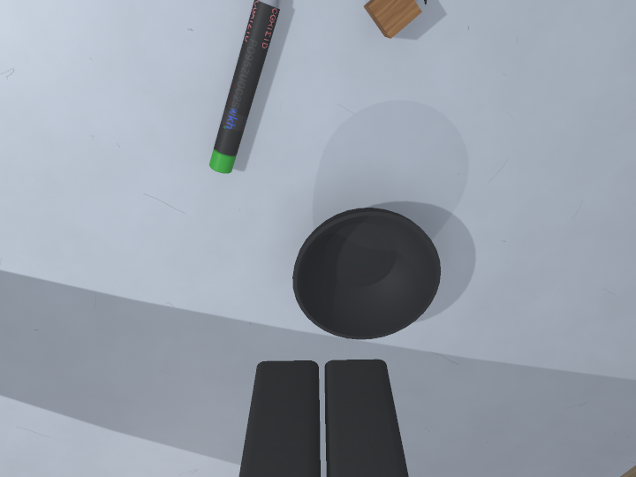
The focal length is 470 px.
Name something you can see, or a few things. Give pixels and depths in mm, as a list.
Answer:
- bowl (366, 274): 399 mm
- cube (392, 14): 293 mm
- marker (244, 84): 314 mm

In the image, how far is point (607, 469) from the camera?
0.530 m

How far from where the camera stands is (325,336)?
431 millimetres

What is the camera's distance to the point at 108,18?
309mm

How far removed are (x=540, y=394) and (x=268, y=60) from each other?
0.409 metres

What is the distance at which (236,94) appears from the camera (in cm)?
31.7

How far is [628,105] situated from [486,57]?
0.117 meters

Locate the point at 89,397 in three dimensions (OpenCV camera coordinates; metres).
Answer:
(-0.218, 0.152, 0.451)

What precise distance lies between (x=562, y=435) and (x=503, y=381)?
0.111 metres

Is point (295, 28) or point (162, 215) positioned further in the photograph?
point (162, 215)

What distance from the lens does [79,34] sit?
31.2cm

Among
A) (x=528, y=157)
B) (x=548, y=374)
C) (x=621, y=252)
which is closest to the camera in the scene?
(x=528, y=157)

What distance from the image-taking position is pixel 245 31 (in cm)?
31.6

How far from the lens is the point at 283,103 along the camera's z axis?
0.338 m

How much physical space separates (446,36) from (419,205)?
12.5 cm

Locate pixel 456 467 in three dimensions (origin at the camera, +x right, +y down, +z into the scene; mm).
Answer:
(152, 252, 518)

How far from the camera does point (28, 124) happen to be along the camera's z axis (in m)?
0.336

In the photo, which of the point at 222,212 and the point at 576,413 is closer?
the point at 222,212
